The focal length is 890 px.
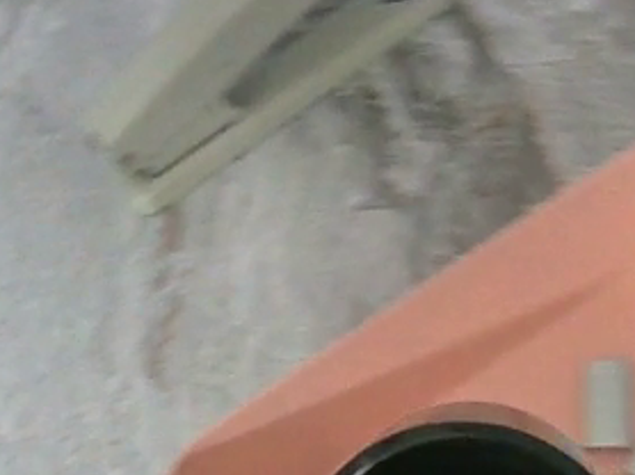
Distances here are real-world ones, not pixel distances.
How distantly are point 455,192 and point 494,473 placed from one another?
239 millimetres

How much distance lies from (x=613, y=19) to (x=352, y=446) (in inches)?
7.26

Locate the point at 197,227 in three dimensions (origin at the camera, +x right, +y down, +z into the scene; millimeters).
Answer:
(-41, -3, 328)

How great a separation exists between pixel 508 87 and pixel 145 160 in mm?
131

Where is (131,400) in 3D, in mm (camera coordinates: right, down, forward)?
(-59, 53, 293)

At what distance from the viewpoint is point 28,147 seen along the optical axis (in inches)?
15.03

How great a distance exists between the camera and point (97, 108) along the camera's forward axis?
0.328 meters

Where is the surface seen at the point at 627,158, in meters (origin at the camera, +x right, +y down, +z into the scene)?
(0.082, -0.021, 0.232)

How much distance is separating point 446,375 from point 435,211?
2.65 inches

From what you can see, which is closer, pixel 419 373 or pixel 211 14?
pixel 419 373

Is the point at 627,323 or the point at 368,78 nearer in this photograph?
the point at 627,323

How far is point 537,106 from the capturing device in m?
0.311

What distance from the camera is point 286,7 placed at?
322mm

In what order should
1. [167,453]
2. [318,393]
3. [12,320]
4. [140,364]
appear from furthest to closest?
[12,320], [140,364], [167,453], [318,393]

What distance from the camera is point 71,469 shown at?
285 millimetres

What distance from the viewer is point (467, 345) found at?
24.9 cm

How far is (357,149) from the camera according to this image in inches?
12.80

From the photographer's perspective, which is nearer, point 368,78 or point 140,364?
point 140,364

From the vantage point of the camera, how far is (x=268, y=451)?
23.6 cm

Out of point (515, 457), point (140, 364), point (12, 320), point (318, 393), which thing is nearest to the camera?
point (515, 457)

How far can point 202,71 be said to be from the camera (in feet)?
1.053

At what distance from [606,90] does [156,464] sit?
0.637 ft

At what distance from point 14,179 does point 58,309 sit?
0.072 metres
